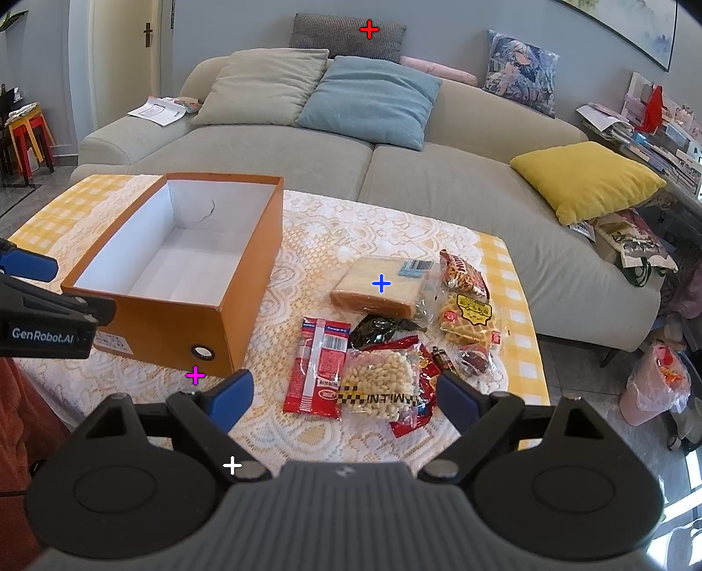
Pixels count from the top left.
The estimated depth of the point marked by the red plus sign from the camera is 105 centimeters.
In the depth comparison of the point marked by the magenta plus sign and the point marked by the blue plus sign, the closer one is the point marked by the magenta plus sign.
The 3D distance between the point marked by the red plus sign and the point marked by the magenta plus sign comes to 144 centimeters.
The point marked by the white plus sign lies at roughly 6 centimeters from the camera.
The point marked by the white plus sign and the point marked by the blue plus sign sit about 39 centimeters from each other.
